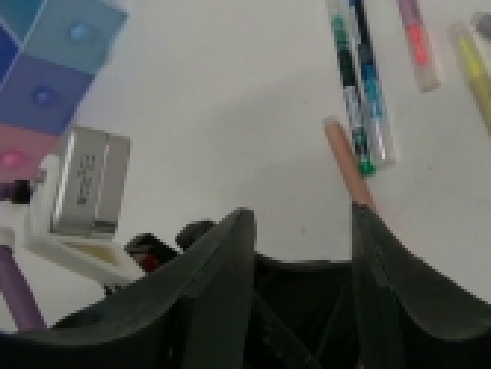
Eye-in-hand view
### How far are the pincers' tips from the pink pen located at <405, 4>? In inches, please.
About 8.8 inches.

